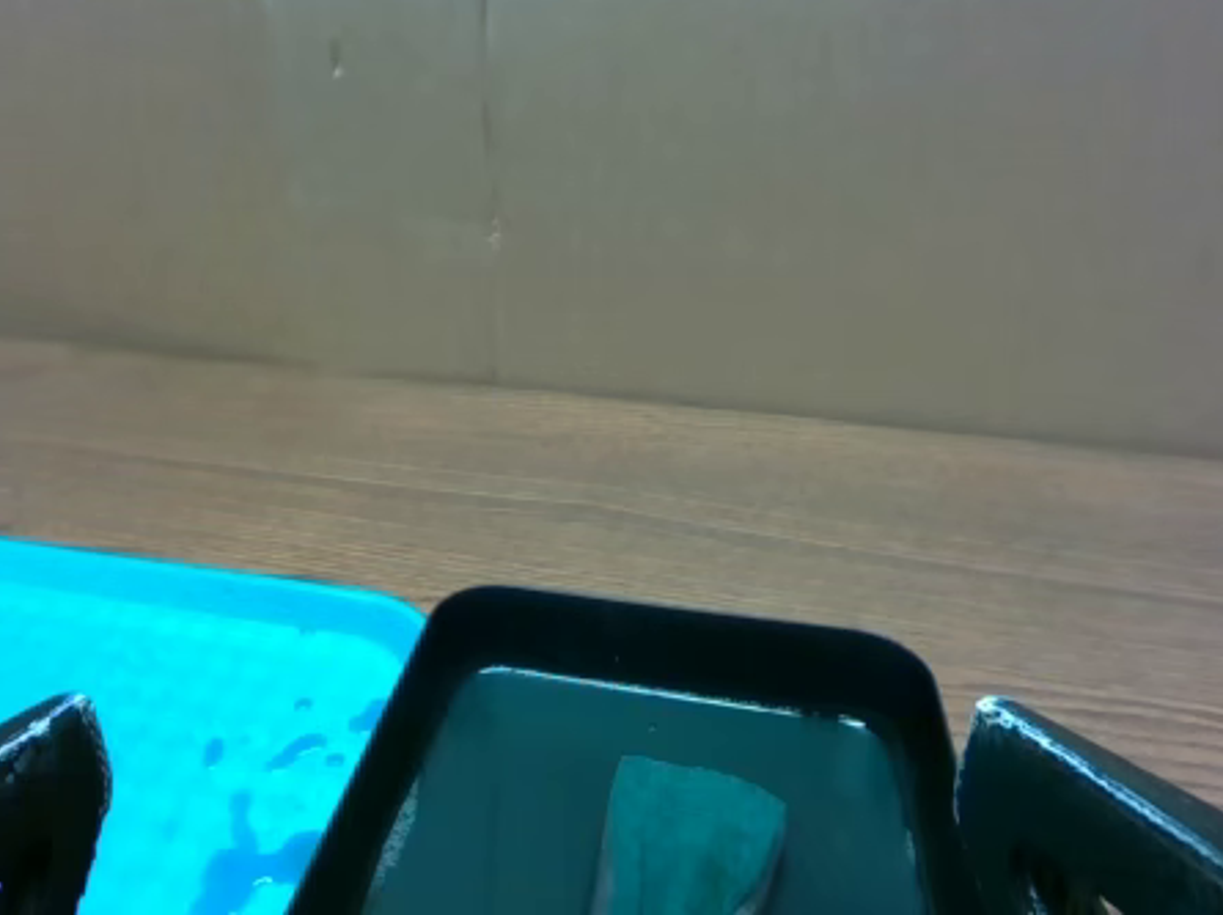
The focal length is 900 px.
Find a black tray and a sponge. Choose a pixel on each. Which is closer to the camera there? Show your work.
Black tray: pixel (674, 647), depth ≈ 35.1 cm
Sponge: pixel (688, 828), depth ≈ 26.5 cm
Depths: 26.5 < 35.1
Closer to the camera: sponge
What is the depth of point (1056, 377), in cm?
56.4
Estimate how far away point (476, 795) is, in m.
0.311
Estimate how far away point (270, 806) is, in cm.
30.5
